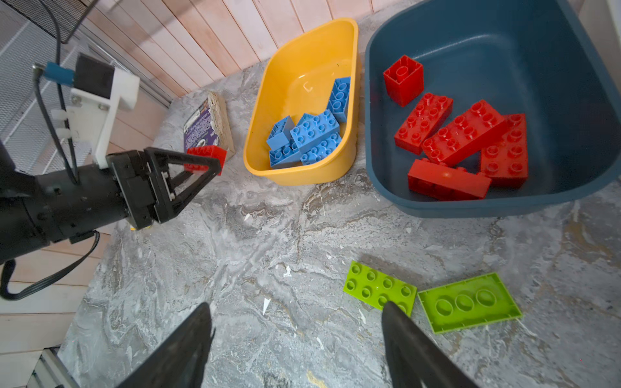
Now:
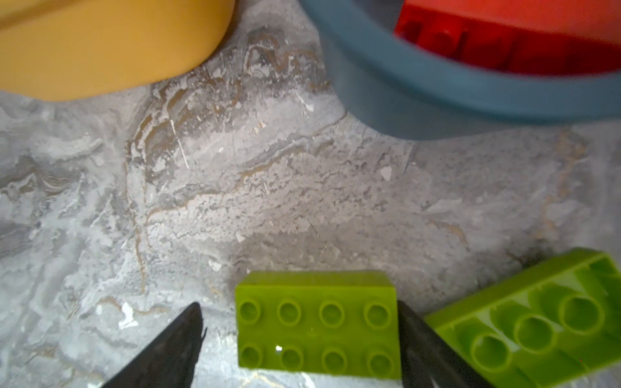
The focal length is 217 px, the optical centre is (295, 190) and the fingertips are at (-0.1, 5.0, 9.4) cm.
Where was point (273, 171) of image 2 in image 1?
[359, 222]
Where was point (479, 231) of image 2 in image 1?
[450, 261]
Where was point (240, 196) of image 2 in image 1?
[344, 230]
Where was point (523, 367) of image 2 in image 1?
[459, 319]
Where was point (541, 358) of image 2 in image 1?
[467, 315]
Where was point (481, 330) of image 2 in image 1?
[440, 297]
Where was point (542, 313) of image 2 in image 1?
[469, 295]
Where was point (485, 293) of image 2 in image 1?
[446, 285]
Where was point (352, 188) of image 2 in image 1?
[392, 234]
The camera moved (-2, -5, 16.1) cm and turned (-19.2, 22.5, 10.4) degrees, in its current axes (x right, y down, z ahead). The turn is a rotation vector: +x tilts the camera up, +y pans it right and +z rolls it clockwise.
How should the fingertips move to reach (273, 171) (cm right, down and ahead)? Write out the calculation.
Match in image 1: (359, 222)
Lens distortion: small, but non-square pixels can throw off triangulation
Depth ≈ 10.8 cm
Right of the camera = (x - centre x) × depth / focal length = (273 - 295) × 10.8 / 217 = -1.1 cm
Down from the camera = (y - centre y) × depth / focal length = (171 - 190) × 10.8 / 217 = -0.9 cm
From the fingertips = (right, down, depth) - fingertips = (-1.1, -0.9, 10.8) - (-0.1, 5.0, 9.4) = (-1.0, -5.9, 1.4) cm
If I closed now, would that point be between the fingertips? no
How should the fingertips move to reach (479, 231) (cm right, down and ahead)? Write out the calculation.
Match in image 1: (450, 261)
Lens distortion: small
Corrected for the turn = (450, 261) rotated by (19.2, -22.5, -10.4) degrees = (345, 164)
Shift in x = 345 - 479 = -134 px
Pixels from centre = 345 - 295 = 50 px
Depth = (focal length × move right - pixels from centre × move ahead) / shift = (217 × (-2) - 50 × 16.1) / (-134) = (-434 - 805) / (-134) = -1239 / (-134) = 9.2 cm
Right of the camera ≈ 7.9 cm
Down from the camera ≈ 1.6 cm
From the fingertips = (right, down, depth) - fingertips = (7.9, 1.6, 9.2) - (-0.1, 5.0, 9.4) = (8.0, -3.4, -0.2) cm
If I closed now, would that point be between the fingertips? no
